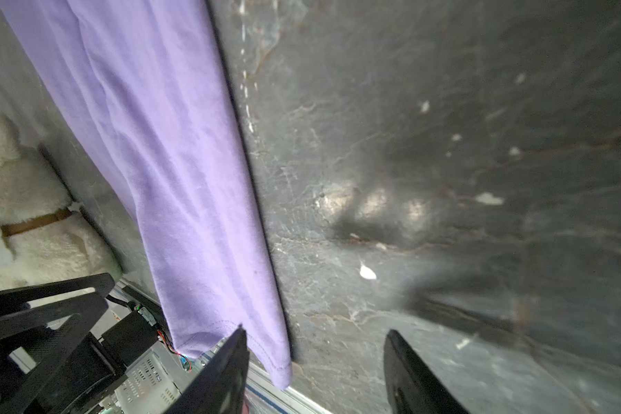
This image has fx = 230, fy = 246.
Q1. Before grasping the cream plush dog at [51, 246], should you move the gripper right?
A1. No

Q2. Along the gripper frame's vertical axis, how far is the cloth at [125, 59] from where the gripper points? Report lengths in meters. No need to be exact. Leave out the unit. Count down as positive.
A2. -0.10

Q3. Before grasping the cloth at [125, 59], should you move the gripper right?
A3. No

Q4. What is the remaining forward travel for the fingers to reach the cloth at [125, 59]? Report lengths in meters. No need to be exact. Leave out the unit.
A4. 0.08

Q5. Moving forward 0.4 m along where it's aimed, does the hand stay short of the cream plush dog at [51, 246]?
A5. No

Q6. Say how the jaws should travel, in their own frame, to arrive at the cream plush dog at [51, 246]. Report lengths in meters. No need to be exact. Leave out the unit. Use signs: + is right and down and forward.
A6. (-0.36, 0.10, 0.20)

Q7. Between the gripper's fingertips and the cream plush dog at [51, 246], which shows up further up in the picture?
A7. The cream plush dog at [51, 246]

